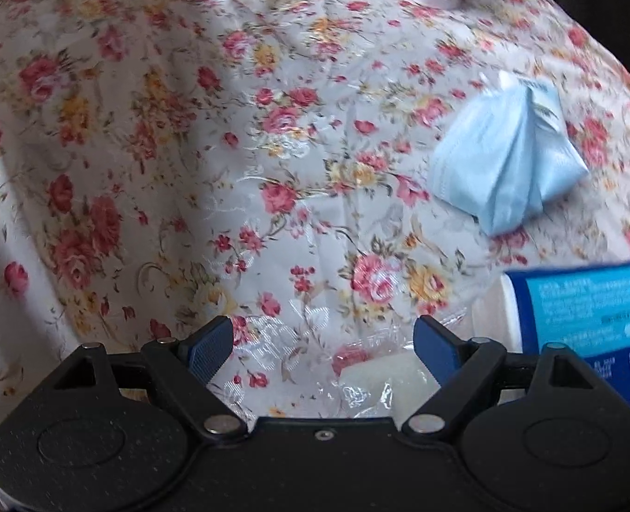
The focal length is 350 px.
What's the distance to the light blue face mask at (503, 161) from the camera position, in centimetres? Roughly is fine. About 15 centimetres
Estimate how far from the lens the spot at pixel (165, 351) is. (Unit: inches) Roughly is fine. About 3 inches
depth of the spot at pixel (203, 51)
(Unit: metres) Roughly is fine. About 0.23 metres
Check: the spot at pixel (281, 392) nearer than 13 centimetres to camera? No
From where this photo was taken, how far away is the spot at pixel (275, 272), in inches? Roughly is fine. About 8 inches
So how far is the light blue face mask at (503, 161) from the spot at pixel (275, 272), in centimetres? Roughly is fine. About 14 centimetres
